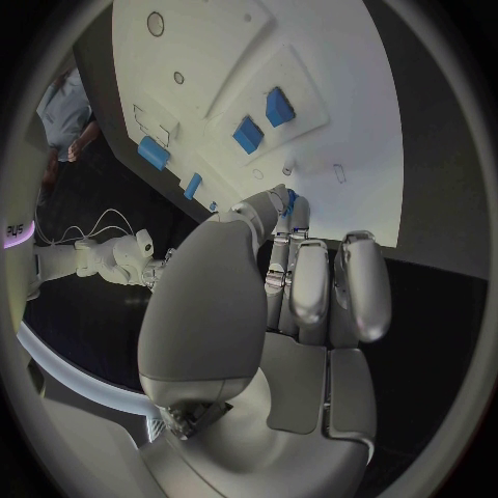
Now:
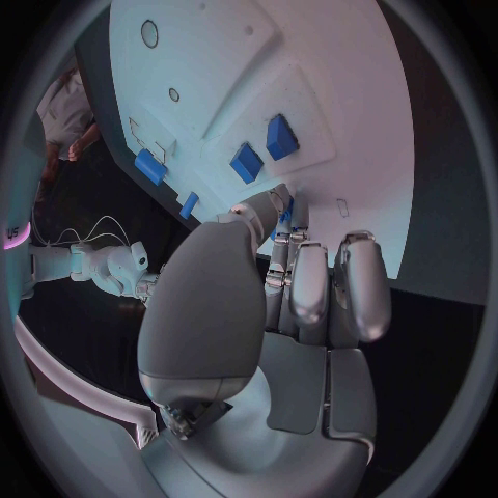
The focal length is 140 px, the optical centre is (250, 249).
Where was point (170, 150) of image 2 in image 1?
[173, 134]
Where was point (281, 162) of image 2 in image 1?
[280, 130]
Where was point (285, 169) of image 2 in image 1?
[284, 138]
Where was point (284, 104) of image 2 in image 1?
[280, 77]
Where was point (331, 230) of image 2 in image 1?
[330, 198]
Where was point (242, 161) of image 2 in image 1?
[244, 131]
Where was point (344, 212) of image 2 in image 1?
[341, 177]
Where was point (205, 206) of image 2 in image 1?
[208, 187]
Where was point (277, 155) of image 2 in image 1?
[276, 122]
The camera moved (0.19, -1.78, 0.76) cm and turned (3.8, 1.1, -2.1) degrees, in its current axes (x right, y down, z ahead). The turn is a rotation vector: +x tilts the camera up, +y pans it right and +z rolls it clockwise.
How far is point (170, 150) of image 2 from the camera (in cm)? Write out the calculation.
Match in image 1: (173, 134)
Lens distortion: too large to triangulate
Estimated depth ≈ 15.6 cm
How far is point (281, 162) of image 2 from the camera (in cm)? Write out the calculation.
Match in image 1: (280, 130)
Lens distortion: too large to triangulate
Estimated depth ≈ 10.1 cm
